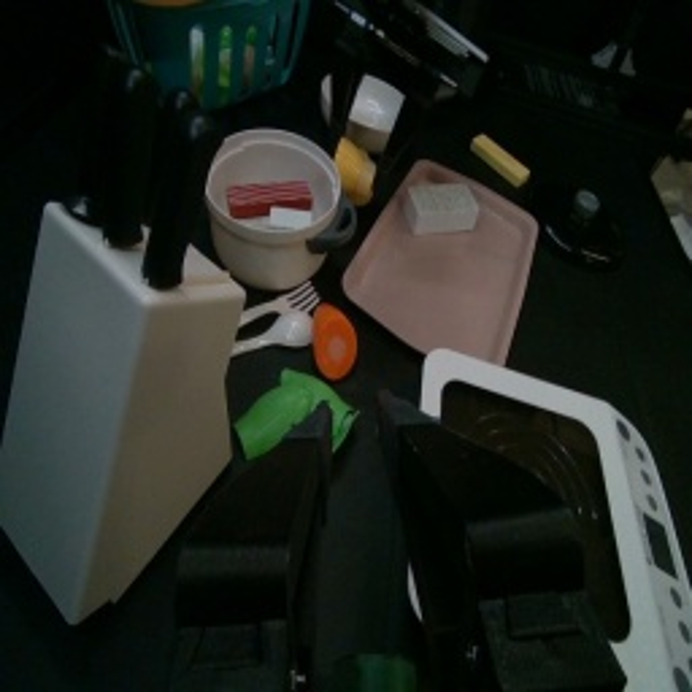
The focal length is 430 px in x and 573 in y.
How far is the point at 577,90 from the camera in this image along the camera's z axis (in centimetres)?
63.3

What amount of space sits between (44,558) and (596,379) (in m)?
0.379

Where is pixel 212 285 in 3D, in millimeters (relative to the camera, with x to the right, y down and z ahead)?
(-61, -22, 191)

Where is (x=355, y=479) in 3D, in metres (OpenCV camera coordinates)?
(0.005, 0.063, 0.271)

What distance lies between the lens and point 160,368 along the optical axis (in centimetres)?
17.5

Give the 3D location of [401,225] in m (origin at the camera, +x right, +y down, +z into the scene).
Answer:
(0.051, -0.088, 0.403)

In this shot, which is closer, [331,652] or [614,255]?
[331,652]

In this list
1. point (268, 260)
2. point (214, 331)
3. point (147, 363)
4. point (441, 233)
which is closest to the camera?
point (147, 363)

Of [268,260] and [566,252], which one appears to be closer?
[268,260]

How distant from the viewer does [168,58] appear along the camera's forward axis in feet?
1.309

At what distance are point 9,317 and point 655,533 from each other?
0.427m

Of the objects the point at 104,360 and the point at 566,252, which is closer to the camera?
the point at 104,360

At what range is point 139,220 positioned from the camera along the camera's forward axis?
174mm

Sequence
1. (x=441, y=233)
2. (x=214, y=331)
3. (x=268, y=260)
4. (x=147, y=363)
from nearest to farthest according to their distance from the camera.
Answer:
(x=147, y=363) < (x=214, y=331) < (x=268, y=260) < (x=441, y=233)

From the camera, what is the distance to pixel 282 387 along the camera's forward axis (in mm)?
281

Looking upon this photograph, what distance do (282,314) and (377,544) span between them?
0.142m

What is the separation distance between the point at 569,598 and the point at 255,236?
27.9 cm

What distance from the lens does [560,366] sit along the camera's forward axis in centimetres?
34.6

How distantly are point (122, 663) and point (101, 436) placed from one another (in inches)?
3.76

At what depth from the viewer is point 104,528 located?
18.2cm

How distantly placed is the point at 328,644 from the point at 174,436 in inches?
4.49

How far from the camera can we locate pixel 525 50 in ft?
2.174

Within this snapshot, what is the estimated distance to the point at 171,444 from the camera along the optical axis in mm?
200
